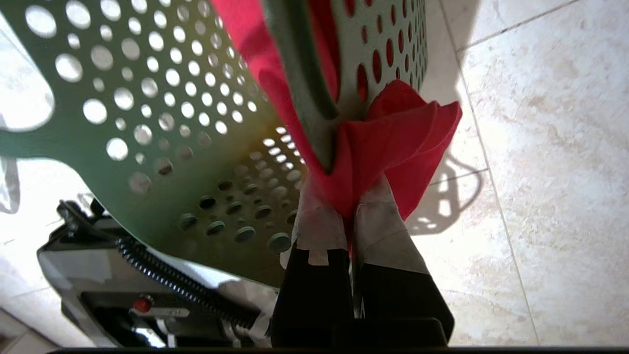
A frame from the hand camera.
From the camera's viewpoint, is the spot at pixel (510, 244) closer in than the spot at pixel (544, 84)?
Answer: no
which of the spot at pixel (569, 86) and the spot at pixel (491, 174) does the camera see from farther away
Answer: the spot at pixel (491, 174)
i need the depth for the spot at pixel (457, 65)
Answer: ~43.2 cm
Distance of the spot at pixel (169, 301) from the lens?
Answer: ~51.2 cm
Could you tell me how far apart the spot at pixel (491, 174) and the spot at pixel (544, 84) really are?
Answer: ~14.5 cm
Estimate the distance between the camera and the spot at pixel (85, 303).
Answer: ~58.5 cm
